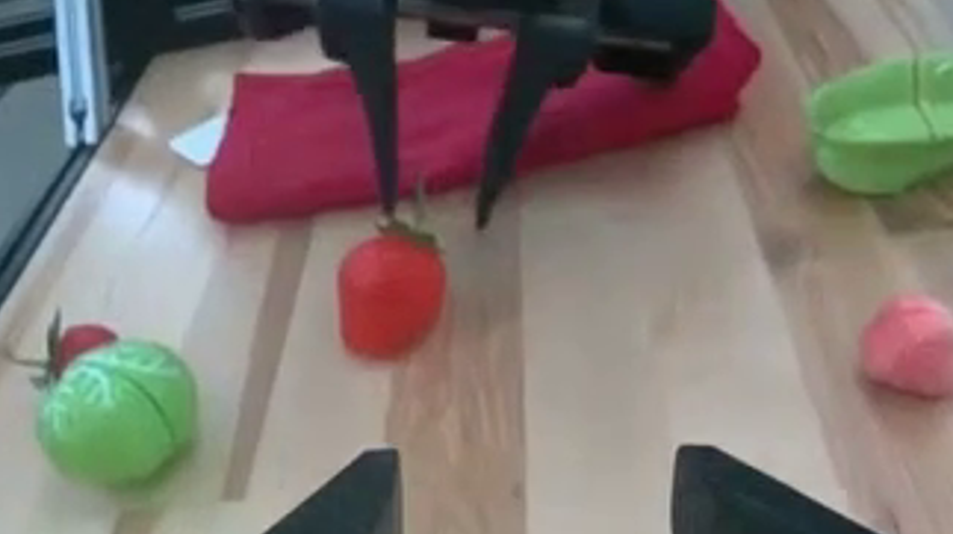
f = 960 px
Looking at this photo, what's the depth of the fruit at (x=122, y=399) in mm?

297 millimetres

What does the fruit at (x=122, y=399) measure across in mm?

48 millimetres

